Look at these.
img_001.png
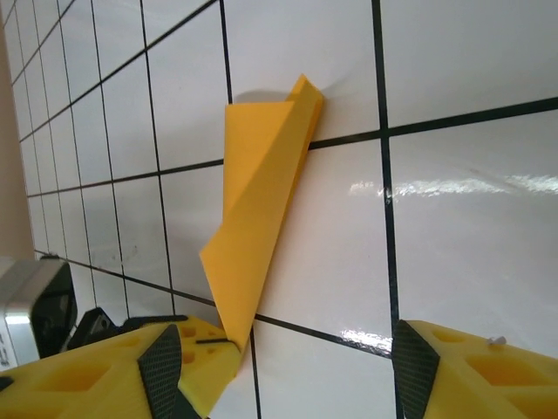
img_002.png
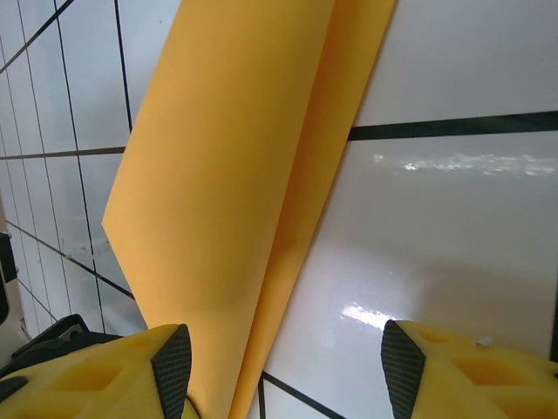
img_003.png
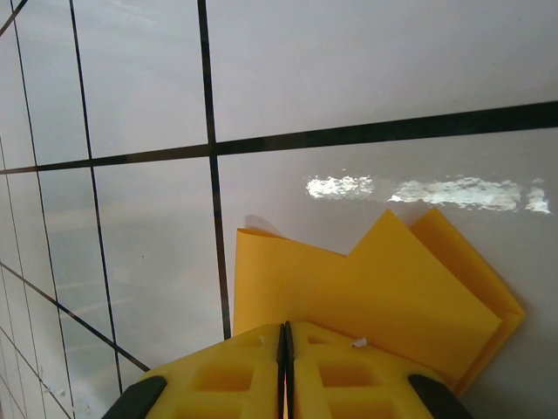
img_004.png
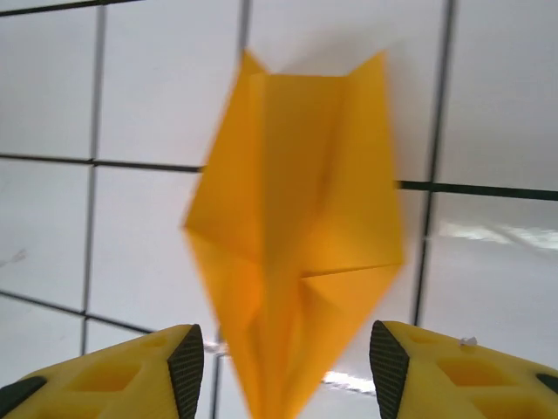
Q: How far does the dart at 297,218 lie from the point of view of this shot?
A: ~15.3 centimetres
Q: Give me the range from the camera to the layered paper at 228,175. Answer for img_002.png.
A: ~11.8 centimetres
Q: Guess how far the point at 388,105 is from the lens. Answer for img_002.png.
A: ~9.2 centimetres
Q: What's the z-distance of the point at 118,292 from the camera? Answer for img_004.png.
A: ~21.6 centimetres
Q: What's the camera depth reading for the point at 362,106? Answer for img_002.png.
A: ~9.8 centimetres
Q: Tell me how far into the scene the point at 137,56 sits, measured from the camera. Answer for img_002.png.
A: ~18.0 centimetres
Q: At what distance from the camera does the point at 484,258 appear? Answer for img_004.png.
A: ~14.8 centimetres
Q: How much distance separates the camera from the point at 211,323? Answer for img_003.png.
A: ~12.2 centimetres
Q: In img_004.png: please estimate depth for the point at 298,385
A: ~16.2 centimetres
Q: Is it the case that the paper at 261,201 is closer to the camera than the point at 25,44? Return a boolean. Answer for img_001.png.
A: true
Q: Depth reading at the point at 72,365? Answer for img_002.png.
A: ~6.8 centimetres
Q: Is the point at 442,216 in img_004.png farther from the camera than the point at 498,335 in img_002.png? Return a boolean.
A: true
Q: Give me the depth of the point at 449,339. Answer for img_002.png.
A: ~7.6 centimetres
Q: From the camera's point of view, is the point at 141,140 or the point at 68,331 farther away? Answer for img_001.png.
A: the point at 141,140
